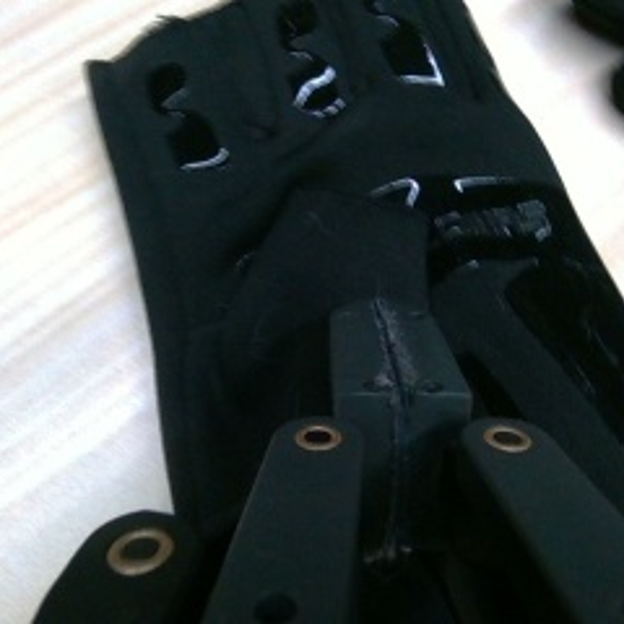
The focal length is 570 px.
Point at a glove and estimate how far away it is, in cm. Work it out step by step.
Pixel: (334, 167)
Opposite edges: (154, 333), (592, 244)
Size in the image = √((592 − 154)² + (333 − 244)²) = 447 px
True size ≈ 8.9 cm
Distance from the camera = focal length × true size / size in the image = 570 × 8.9 / 447 = 11.3 cm
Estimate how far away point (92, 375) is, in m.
0.122
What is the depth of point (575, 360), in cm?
9.8
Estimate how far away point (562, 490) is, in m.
0.062
